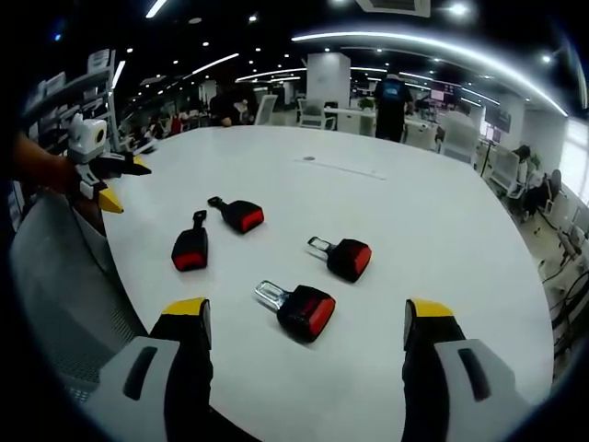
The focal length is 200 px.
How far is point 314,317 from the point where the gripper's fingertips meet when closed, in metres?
0.057

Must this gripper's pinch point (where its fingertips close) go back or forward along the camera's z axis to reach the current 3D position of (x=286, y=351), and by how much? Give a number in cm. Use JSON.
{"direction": "forward", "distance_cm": 4.0}

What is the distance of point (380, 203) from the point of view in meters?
0.398

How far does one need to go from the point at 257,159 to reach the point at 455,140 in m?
2.497

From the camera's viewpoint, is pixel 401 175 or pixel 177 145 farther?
pixel 177 145

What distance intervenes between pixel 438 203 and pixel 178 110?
6.807 meters

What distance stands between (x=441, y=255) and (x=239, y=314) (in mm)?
318

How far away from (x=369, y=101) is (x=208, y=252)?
4.057m

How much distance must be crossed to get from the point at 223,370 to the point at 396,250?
0.287 metres

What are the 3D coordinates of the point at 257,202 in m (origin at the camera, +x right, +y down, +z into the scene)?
(-0.091, -0.035, 0.410)

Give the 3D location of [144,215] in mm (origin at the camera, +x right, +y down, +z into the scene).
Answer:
(-396, -9, 383)

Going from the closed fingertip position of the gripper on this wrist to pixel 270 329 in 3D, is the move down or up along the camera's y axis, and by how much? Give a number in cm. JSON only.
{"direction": "down", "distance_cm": 5.9}

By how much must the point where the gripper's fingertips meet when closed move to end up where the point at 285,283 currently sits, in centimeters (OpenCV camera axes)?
(-2.2, 2.1, 11.4)

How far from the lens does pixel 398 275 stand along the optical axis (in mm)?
239

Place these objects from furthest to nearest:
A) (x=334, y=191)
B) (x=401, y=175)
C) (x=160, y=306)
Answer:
(x=401, y=175) → (x=334, y=191) → (x=160, y=306)

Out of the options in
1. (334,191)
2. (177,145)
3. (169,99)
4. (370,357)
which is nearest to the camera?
(370,357)

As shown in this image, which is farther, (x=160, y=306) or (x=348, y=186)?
(x=348, y=186)

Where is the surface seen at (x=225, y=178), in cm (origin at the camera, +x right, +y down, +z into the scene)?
(-21.6, -11.7, 53.2)

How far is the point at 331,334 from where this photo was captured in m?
0.180

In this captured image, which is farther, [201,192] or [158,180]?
[158,180]

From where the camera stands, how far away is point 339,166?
59.1 centimetres

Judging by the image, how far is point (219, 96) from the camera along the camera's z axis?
1499mm

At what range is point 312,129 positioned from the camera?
1.198m

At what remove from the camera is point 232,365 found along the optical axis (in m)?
0.147

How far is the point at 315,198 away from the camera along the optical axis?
420 millimetres

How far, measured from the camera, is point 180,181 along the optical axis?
1.771 ft

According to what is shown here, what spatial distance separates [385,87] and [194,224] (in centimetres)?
314.0
